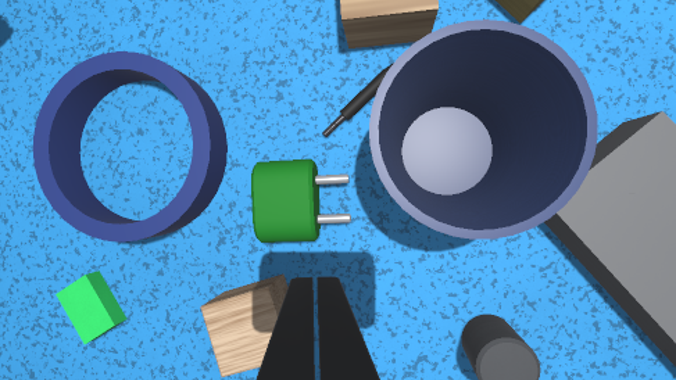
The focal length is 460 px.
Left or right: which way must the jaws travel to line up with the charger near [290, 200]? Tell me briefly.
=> Relative to the end effector, the charger near [290, 200] falls on the left.
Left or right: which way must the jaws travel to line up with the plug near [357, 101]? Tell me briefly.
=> Relative to the end effector, the plug near [357, 101] falls on the right.
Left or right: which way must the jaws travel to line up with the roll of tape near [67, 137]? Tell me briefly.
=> Relative to the end effector, the roll of tape near [67, 137] falls on the left.
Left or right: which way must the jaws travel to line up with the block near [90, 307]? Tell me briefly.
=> Relative to the end effector, the block near [90, 307] falls on the left.
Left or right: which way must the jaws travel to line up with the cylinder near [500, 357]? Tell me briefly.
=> Relative to the end effector, the cylinder near [500, 357] falls on the right.
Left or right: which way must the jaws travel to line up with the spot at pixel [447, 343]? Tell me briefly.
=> Relative to the end effector, the spot at pixel [447, 343] falls on the right.
